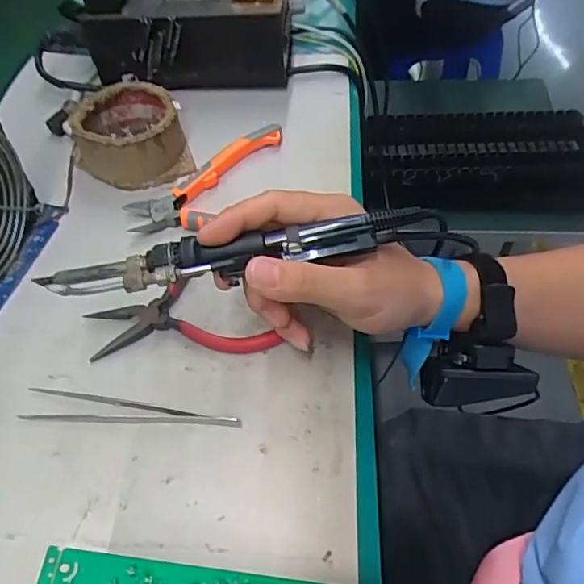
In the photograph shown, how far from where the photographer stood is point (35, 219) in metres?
0.411

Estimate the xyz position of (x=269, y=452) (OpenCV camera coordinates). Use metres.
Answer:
(-0.013, 0.090, 0.304)

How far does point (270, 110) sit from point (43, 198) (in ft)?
0.736

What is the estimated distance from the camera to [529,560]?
391 millimetres

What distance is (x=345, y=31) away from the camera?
1.791 ft

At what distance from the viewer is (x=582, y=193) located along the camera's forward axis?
0.777m

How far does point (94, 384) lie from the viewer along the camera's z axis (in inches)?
13.02

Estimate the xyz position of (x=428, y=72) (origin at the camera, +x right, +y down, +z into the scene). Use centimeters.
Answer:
(32.9, -52.8, 130.4)

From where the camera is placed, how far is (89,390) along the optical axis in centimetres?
32.9

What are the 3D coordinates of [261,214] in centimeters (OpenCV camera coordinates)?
(-1.6, -4.2, 29.4)

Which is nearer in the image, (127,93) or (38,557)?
(38,557)

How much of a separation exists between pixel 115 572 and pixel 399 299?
0.620ft

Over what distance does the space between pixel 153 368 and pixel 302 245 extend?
0.125m

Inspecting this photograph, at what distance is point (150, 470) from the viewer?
0.978ft

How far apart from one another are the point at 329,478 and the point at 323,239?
0.129m

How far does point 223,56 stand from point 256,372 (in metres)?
0.308

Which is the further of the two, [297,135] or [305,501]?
[297,135]

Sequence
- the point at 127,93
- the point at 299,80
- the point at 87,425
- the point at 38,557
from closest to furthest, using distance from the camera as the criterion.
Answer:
the point at 38,557 → the point at 87,425 → the point at 127,93 → the point at 299,80

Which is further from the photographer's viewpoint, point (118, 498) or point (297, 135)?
point (297, 135)

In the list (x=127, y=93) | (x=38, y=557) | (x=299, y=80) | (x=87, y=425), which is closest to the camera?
(x=38, y=557)

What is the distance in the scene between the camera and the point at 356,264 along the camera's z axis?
11.65 inches

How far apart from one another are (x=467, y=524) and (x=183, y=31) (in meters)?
0.485

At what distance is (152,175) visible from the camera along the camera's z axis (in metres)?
0.435
